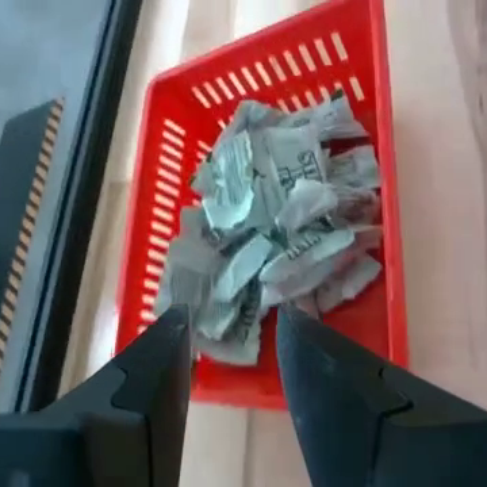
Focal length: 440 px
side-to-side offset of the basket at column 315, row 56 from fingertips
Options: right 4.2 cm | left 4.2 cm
right 4.2 cm
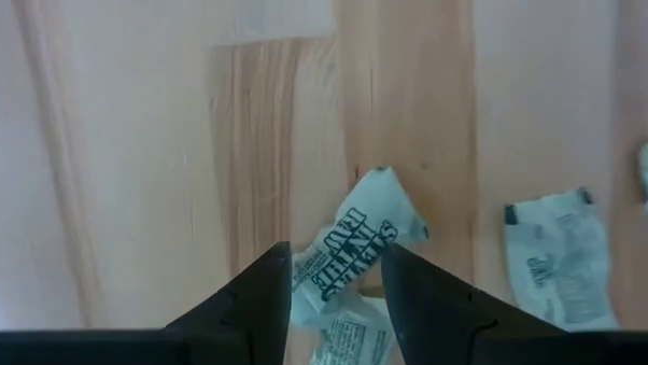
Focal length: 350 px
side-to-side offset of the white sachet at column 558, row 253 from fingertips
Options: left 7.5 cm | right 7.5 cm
right 7.5 cm
